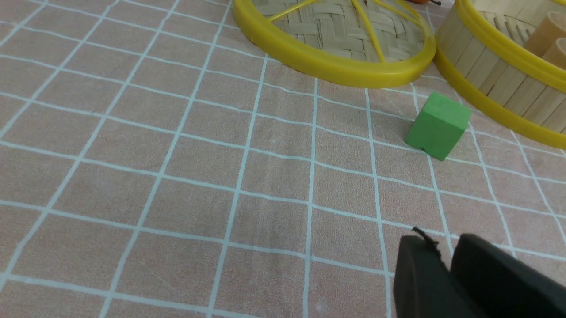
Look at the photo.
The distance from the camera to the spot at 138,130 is 10.7 inches.
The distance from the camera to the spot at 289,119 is 12.4 inches.
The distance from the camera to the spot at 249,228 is 9.4 inches.
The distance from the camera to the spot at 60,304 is 7.4 inches.
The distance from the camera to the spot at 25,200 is 8.6 inches.
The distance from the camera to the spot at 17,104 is 10.4 inches.
